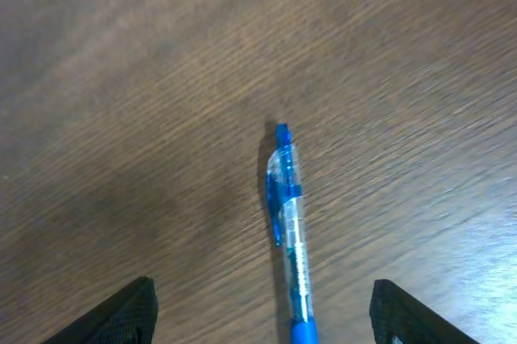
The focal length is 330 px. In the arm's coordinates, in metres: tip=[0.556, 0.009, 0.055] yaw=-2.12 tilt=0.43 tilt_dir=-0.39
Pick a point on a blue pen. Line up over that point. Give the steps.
Blue pen: at (284, 194)
Going straight down, the gripper lands at: (273, 246)
Gap right in the image ≈ 0.005 m
Gap up in the image ≈ 0.026 m
Image right, in the arm's axes = (cos(yaw), sin(yaw)) = (cos(-2.12), sin(-2.12)) = (-0.522, -0.853)
Image up, in the arm's axes = (-sin(yaw), cos(yaw)) = (0.853, -0.522)
Move = gap right · image right + gap up · image up = 0.005 · (-0.522, -0.853) + 0.026 · (0.853, -0.522) = (0.020, -0.018) m
Goal = tip + move = (0.556, 0.009) + (0.020, -0.018) = (0.576, -0.009) m
Distance to move = √(0.020² + (-0.018)²) = 0.027 m
Lined up already (within 0.02 m)? 0.027 ≥ 0.02, so no
